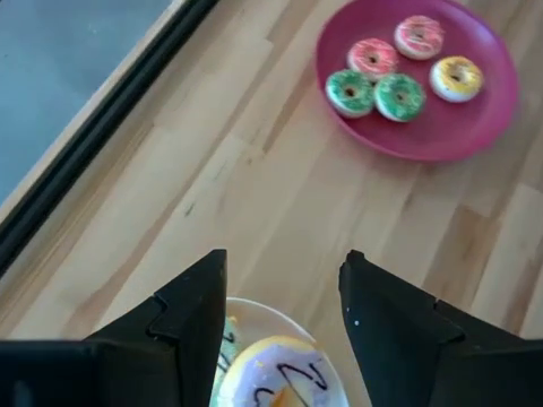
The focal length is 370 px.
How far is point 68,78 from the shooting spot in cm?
135.8

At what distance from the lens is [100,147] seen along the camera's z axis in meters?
0.351

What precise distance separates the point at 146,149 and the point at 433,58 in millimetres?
318

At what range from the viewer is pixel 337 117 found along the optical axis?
0.347m

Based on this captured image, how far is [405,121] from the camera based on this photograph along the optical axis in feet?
1.193

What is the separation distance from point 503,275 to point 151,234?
1.041 ft

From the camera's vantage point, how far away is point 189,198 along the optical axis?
1.117 feet

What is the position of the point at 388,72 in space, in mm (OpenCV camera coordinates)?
(116, -130, 370)

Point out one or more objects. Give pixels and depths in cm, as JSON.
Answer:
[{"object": "black frame rail", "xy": [61, 170], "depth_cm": 33.2}]

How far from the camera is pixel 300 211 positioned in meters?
0.341

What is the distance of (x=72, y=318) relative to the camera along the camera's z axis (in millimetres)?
298

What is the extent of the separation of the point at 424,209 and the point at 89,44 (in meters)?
1.517

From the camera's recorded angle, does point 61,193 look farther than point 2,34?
No

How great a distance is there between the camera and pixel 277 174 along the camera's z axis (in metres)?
0.353

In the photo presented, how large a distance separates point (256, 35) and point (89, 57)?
1271 mm

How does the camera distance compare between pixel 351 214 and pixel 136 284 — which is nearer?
pixel 136 284

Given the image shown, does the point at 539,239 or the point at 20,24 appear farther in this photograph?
the point at 20,24

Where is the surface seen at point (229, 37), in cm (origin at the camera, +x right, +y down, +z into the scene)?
(-4.7, -18.3, 40.4)
